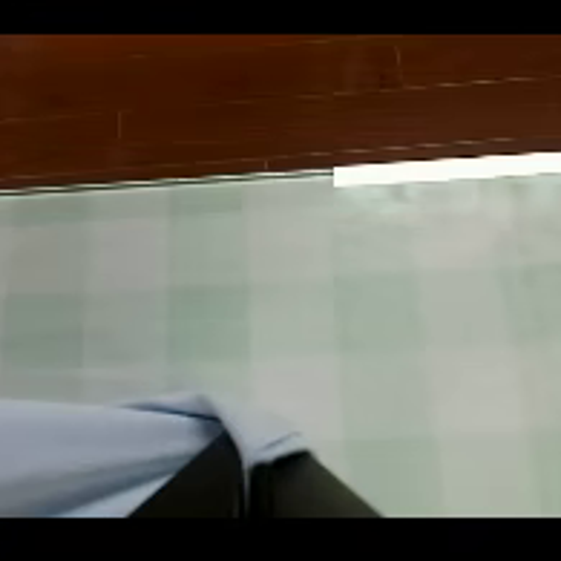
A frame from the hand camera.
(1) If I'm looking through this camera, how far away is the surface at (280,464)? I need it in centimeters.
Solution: 16.0cm.
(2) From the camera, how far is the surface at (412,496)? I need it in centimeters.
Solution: 27.6cm.
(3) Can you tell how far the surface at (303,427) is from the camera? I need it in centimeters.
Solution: 28.7cm.
